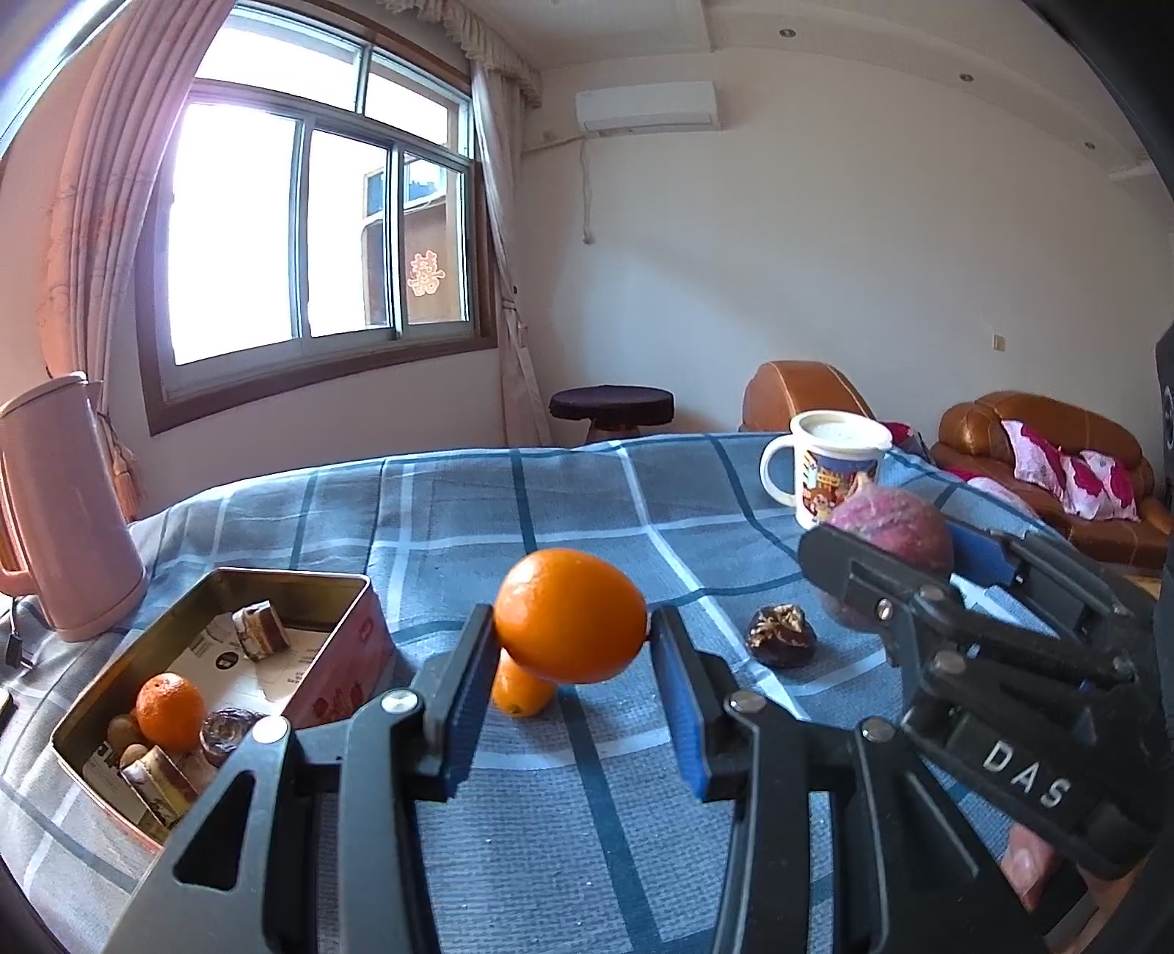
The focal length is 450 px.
[request] What width must the gripper clear to close on the small orange seen at (569, 617), in m?
[reply] Measured across, the small orange seen at (569, 617) comes to 0.038 meters.
[request] depth from camera for the dried dark fruit seen at (780, 637)
In m, please.
[reply] Measured from the camera, the dried dark fruit seen at (780, 637) is 0.219 meters away.
[request] Out of the mug and the small orange seen at (569, 617), which is closer in?
[reply] Weighing the mug against the small orange seen at (569, 617) for camera distance, the nearer is the small orange.
